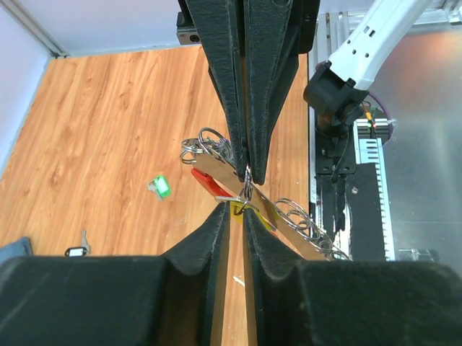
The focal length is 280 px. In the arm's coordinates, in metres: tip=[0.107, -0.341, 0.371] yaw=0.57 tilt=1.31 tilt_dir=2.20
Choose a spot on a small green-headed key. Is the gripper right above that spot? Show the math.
Small green-headed key: at (161, 187)
Going straight down, the gripper lands at: (281, 274)
Error right in the picture ≈ -0.230 m
Error up in the picture ≈ 0.164 m
Picture right, in the arm's axes = (cos(yaw), sin(yaw)) = (cos(0.57), sin(0.57)) = (0.842, 0.540)
Picture up, in the arm's axes = (-sin(yaw), cos(yaw)) = (-0.540, 0.842)
Move = error right · picture right + error up · picture up = -0.230 · (0.842, 0.540) + 0.164 · (-0.540, 0.842) = (-0.282, 0.014) m
Goal = tip + move = (0.107, -0.341) + (-0.282, 0.014) = (-0.175, -0.327) m
Length of the move = √((-0.282)² + 0.014²) = 0.282 m
Lined up (within 0.02 m)? 0.282 ≥ 0.02, so no
